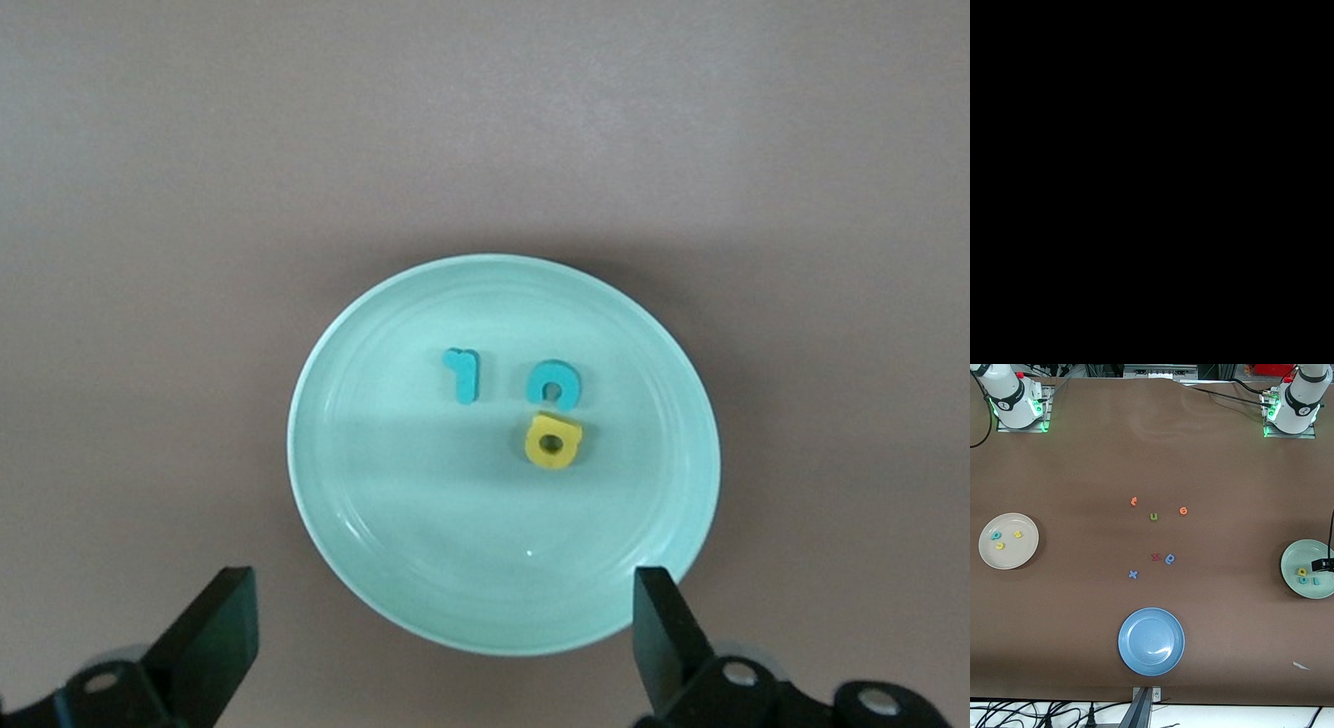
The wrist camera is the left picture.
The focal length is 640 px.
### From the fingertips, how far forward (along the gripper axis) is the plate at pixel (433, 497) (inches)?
5.9 in

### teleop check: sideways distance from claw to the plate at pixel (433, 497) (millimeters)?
left 17 mm

